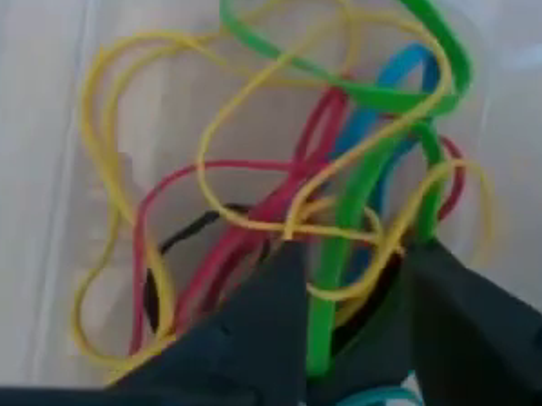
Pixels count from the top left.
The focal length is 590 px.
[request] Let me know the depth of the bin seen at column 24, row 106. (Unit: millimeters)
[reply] 156
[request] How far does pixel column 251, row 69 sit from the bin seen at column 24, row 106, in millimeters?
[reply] 61
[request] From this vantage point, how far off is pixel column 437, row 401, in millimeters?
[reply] 87
